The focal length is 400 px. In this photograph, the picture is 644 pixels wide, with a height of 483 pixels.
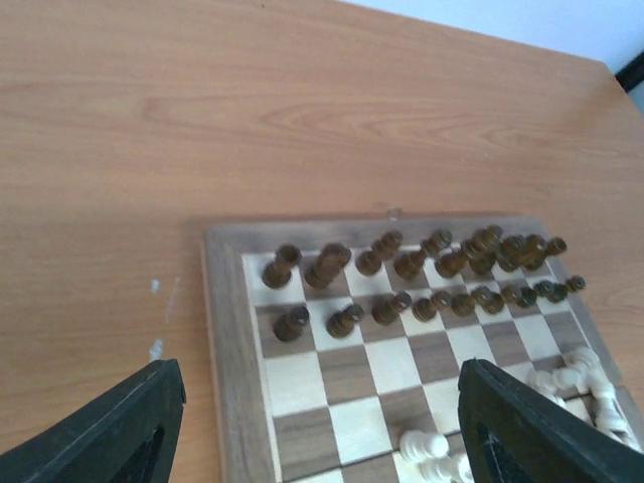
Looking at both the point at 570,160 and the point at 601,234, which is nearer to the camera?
the point at 601,234

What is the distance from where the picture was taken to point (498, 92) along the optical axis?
475mm

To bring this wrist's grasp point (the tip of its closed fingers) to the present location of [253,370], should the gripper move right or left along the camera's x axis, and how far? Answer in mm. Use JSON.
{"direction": "left", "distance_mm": 35}

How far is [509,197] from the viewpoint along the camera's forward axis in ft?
1.267

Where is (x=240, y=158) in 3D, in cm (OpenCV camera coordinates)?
(-5.9, -6.4, 29.9)

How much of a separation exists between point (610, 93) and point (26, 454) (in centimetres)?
76.2

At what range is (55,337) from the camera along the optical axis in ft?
0.668

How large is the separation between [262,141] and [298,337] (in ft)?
0.548

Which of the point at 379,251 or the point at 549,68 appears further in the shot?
the point at 549,68

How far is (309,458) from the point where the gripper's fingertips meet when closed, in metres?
0.122

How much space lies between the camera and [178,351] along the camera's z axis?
0.220m

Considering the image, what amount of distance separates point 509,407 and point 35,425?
8.31 inches

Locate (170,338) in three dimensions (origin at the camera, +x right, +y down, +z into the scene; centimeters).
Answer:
(-8.4, 5.4, 22.2)

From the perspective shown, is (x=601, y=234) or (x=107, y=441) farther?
(x=601, y=234)

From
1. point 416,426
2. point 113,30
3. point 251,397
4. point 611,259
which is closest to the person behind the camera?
point 251,397

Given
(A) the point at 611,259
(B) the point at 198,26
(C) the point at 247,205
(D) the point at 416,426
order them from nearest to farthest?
(D) the point at 416,426 < (C) the point at 247,205 < (B) the point at 198,26 < (A) the point at 611,259

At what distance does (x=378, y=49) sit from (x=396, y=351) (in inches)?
13.32

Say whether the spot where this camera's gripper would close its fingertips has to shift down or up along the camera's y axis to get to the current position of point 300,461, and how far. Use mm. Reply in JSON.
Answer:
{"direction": "down", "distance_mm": 72}

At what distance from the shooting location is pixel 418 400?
0.227 m

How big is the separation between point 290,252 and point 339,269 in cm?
3.0

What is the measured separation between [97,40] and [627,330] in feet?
1.686

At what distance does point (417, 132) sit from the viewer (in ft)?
1.263

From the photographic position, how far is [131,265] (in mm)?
234

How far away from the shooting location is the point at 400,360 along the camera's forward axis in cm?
23.6

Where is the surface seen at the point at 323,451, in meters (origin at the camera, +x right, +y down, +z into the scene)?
(0.003, 0.105, 0.197)

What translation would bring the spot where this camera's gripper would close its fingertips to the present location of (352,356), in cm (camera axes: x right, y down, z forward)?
(1.9, 3.1, 13.2)

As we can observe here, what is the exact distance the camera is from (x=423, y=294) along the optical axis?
0.265m
